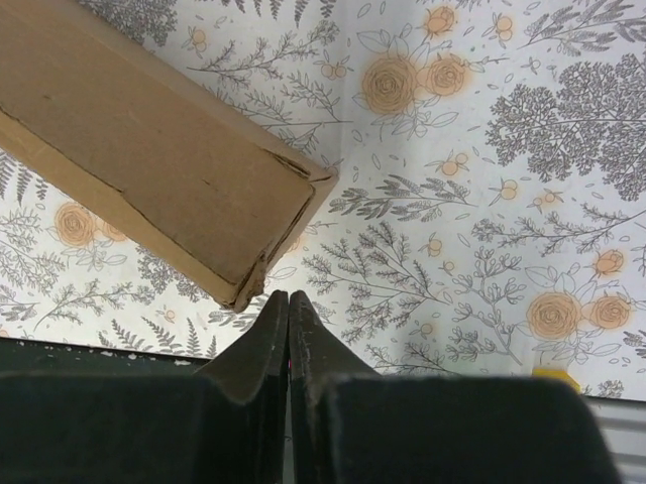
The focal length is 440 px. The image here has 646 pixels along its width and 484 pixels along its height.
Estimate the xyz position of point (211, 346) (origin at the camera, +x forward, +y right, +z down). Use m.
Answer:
(0.379, -0.099, 0.092)

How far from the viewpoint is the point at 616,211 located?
0.337 m

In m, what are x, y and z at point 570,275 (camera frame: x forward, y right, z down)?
(0.347, 0.190, 0.026)

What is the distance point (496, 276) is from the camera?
352 millimetres

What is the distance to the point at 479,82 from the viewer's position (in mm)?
329

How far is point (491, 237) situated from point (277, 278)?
17.3cm

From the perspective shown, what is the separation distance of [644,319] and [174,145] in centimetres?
36.4

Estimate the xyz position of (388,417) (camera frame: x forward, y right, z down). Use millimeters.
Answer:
(32, 5, 13)

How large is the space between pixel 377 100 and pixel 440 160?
0.067 m

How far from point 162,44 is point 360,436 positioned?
377mm

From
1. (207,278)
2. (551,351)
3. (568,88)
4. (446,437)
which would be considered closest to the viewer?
(446,437)

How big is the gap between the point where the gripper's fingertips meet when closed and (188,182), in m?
0.075

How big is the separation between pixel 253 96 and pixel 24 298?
0.283 metres

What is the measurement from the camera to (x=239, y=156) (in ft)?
0.623

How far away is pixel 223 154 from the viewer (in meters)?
0.190

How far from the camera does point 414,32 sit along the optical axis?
32.6 cm

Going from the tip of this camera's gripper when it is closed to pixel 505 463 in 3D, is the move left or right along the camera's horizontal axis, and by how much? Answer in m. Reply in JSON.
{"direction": "right", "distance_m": 0.024}

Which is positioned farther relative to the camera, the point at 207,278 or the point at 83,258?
the point at 83,258

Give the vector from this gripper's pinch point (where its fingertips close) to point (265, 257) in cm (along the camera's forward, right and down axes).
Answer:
(3.4, -1.3, -1.3)

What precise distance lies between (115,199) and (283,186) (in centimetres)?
7.1

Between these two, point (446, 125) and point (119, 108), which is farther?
point (446, 125)

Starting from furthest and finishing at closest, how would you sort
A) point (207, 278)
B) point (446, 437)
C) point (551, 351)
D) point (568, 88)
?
point (551, 351), point (568, 88), point (207, 278), point (446, 437)

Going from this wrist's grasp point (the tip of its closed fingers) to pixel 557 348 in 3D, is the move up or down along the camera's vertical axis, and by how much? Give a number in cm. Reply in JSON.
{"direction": "down", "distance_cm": 6.4}

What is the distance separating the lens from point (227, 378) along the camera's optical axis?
0.246ft

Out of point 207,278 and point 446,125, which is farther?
point 446,125

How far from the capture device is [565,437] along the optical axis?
3.1 cm

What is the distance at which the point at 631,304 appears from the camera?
347mm
